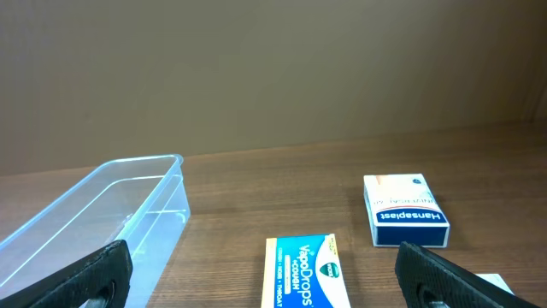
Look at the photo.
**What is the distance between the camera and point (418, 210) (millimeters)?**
325 millimeters.

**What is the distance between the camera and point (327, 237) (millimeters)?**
319 millimeters.

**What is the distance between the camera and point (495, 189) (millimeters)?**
400 millimeters.

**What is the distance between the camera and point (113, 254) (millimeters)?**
83 millimeters.

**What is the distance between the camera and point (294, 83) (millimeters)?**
569 millimeters.

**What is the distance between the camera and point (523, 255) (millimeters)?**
296 millimeters.

